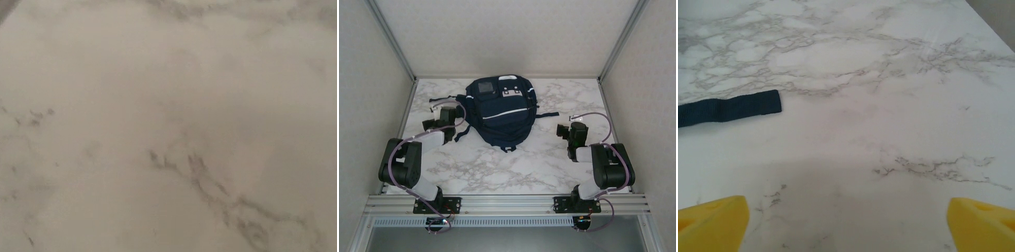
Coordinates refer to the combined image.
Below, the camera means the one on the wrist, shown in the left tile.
[request] What is the depth value of the spot at (x=121, y=84)? (in millimetres)
[reply] The estimated depth of the spot at (x=121, y=84) from the camera is 210 mm.
[request] how far away is the spot at (x=16, y=21) from the camera in this shot
(in millimetres)
[reply] The range from the camera to the spot at (x=16, y=21) is 250 mm.
[request] Tell me the distance from the camera to the spot at (x=313, y=44). (in millimetres)
[reply] Looking through the camera, the spot at (x=313, y=44) is about 194 mm away.
[request] Please compare the spot at (x=320, y=122) and the spot at (x=181, y=27) and say which is nearer to the camera.
[reply] Out of the spot at (x=320, y=122) and the spot at (x=181, y=27), closest to the camera is the spot at (x=320, y=122).
[request] Tell me how far into the scene the spot at (x=267, y=84) sits, measured from the camera. (in millimetres)
[reply] The picture puts the spot at (x=267, y=84) at a depth of 190 mm.
[request] How far back from the lens is the spot at (x=297, y=101)? (in millimetres)
[reply] In this image, the depth of the spot at (x=297, y=101) is roughly 183 mm.
